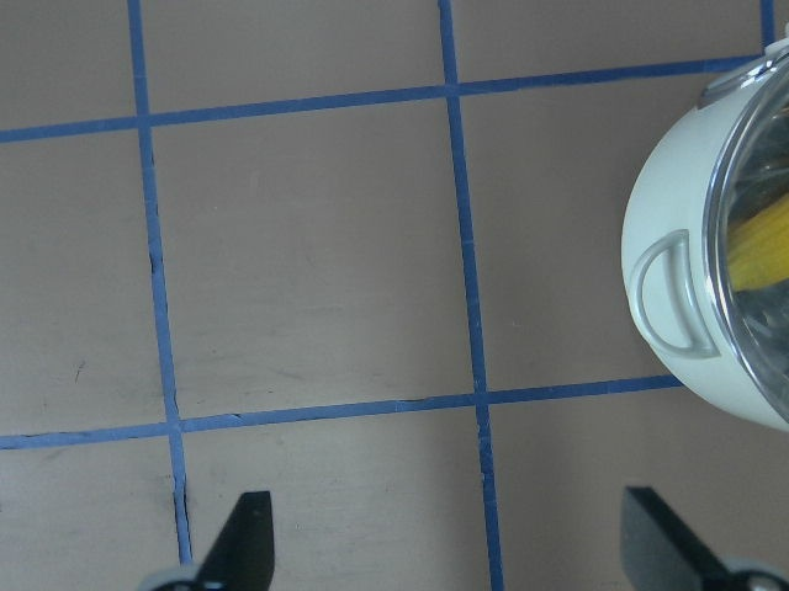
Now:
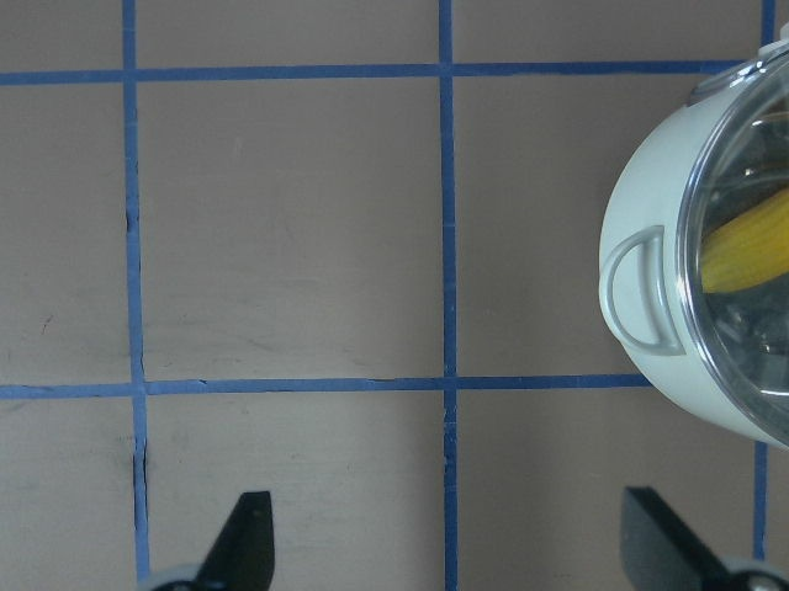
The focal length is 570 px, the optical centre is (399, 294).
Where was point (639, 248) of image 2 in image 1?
[665, 253]
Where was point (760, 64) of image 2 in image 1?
[769, 64]
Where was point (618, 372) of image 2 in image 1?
[648, 375]
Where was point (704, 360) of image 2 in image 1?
[739, 360]
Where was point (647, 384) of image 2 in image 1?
[679, 385]
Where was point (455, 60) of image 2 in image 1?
[460, 80]
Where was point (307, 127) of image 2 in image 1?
[321, 157]
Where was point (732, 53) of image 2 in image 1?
[735, 50]
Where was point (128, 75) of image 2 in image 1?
[142, 121]
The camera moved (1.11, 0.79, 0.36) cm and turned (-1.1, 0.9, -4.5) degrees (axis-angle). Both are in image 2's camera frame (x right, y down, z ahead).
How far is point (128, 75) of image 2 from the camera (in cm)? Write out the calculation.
Same point in image 1: (142, 121)
Lens distortion: small
Without the rotation = (142, 121) rotated by (1.1, -0.9, 4.5) degrees = (145, 87)
Parallax in x = 145 − 128 = 17 px
Pixels from centre = 145 − 399 = -254 px
Depth = (focal length × move right − pixels from centre × move ahead) ÷ parallax = (570 × 1.11 − (-254) × 0.36) ÷ 17 = (632.7 − (-91.44)) ÷ 17 = 724.14 ÷ 17 = 42.6 cm
